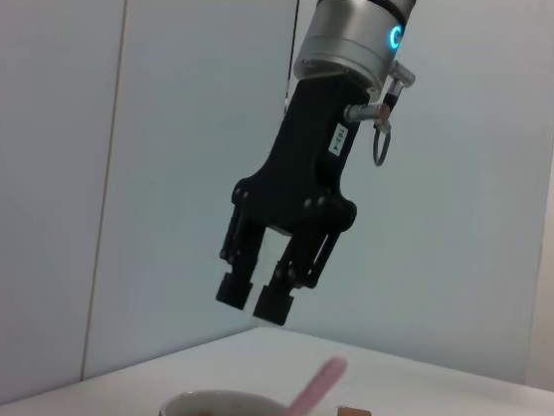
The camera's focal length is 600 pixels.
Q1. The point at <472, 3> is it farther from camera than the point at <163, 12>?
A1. Yep

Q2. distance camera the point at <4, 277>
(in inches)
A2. I'd say 20.8 inches.

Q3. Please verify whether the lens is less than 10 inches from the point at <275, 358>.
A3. Nope

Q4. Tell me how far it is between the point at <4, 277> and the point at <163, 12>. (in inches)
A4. About 13.3 inches, straight-line.

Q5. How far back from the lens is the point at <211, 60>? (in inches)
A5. About 30.6 inches.

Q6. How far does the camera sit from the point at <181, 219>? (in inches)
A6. Estimated at 29.8 inches.

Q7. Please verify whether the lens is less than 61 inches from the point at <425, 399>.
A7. Yep

